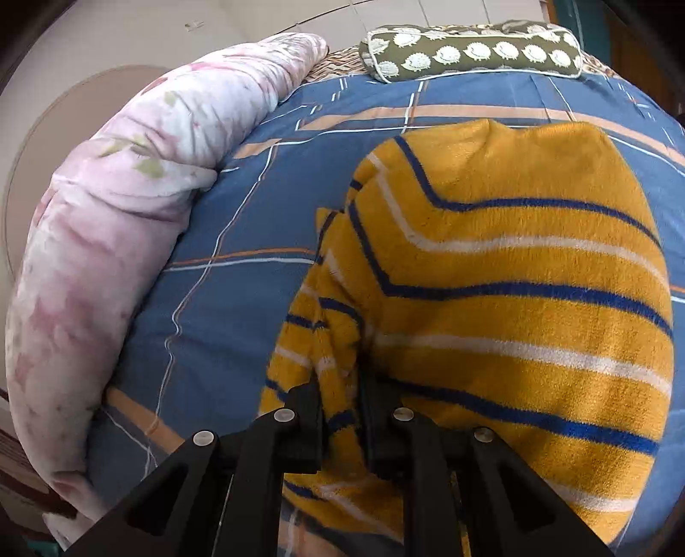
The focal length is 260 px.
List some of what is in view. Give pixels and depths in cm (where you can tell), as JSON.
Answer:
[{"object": "blue plaid bed sheet", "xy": [240, 223], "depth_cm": 28.2}, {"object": "pink floral duvet", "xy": [94, 240]}]

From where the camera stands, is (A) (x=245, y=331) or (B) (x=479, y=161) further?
(A) (x=245, y=331)

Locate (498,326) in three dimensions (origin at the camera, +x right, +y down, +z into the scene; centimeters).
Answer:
(5.6, 1.2, 7.9)

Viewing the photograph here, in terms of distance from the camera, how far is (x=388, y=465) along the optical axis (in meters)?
0.064

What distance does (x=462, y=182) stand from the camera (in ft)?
0.353

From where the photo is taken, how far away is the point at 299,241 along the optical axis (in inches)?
8.89

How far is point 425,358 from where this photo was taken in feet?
0.323

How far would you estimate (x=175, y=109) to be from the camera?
0.267 meters

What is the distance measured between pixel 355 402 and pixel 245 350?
0.128m

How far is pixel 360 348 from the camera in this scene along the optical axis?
0.379 feet

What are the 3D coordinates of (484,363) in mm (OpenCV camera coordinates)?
(52, 25, 80)

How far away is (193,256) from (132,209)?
10.7cm

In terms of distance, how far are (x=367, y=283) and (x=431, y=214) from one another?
0.044 m

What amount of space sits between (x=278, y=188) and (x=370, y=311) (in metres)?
0.228

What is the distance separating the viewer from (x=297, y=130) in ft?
1.133

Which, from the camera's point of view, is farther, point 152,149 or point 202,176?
point 202,176

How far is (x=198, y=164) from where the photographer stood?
0.328 meters

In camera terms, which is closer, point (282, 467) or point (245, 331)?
point (282, 467)
